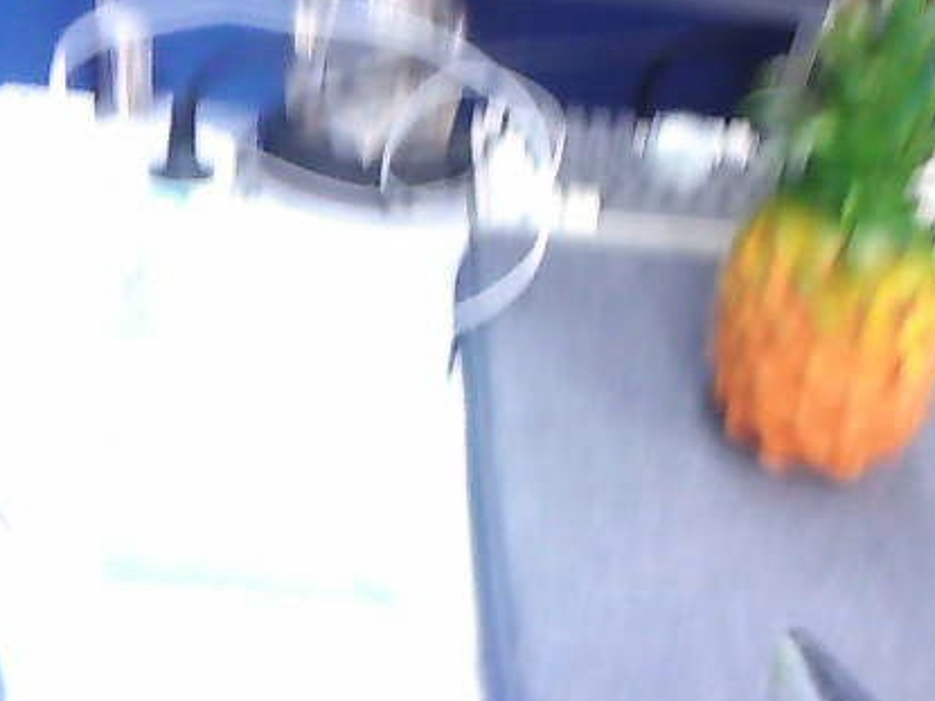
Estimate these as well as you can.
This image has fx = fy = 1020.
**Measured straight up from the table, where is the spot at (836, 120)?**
roughly 15.1 cm

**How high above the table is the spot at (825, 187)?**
roughly 12.3 cm

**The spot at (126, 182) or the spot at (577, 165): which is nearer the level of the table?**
the spot at (126, 182)

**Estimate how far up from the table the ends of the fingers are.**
roughly 18.9 cm

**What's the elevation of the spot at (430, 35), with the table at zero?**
roughly 9.2 cm

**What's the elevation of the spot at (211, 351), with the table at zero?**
roughly 2.2 cm

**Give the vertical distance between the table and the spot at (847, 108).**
roughly 15.7 cm

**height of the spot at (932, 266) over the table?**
roughly 10.3 cm

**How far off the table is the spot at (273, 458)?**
roughly 2.2 cm

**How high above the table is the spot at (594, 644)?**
roughly 0.0 cm

